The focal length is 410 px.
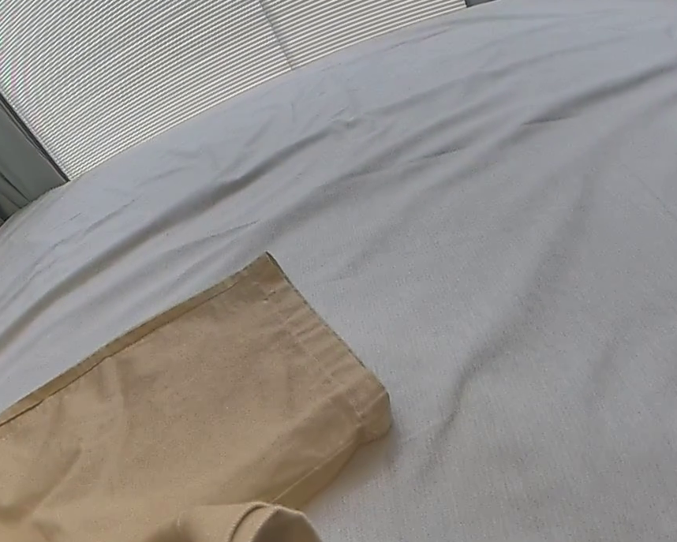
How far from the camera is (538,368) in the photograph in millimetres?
246

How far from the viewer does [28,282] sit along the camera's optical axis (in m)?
0.615

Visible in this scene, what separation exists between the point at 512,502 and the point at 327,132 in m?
0.531

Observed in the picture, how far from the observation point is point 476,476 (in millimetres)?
208

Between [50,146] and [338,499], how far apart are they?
4.599 ft

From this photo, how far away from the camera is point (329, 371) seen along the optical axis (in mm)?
277

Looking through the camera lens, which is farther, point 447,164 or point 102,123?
point 102,123

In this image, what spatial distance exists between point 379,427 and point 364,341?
8.2cm

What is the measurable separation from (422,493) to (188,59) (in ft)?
3.975

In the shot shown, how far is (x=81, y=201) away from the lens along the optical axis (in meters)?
0.858

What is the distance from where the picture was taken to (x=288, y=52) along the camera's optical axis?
43.63 inches

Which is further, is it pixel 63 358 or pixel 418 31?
pixel 418 31

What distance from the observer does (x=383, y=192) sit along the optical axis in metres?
0.440

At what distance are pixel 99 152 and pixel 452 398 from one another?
4.331 feet

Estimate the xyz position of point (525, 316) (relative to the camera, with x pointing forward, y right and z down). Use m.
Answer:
(0.278, 0.128, 0.027)

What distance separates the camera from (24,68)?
955 mm

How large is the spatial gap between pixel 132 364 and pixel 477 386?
11.82 inches

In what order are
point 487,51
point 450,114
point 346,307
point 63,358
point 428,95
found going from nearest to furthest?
1. point 346,307
2. point 63,358
3. point 450,114
4. point 428,95
5. point 487,51

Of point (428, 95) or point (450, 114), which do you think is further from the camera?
point (428, 95)

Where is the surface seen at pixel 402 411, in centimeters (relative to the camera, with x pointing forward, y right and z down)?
(25.1, 4.2, 8.5)

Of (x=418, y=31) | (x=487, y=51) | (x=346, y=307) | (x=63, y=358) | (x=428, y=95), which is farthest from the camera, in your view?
(x=418, y=31)

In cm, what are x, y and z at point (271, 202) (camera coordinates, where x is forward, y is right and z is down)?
(50.1, -7.9, -8.5)

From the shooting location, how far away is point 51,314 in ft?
1.597
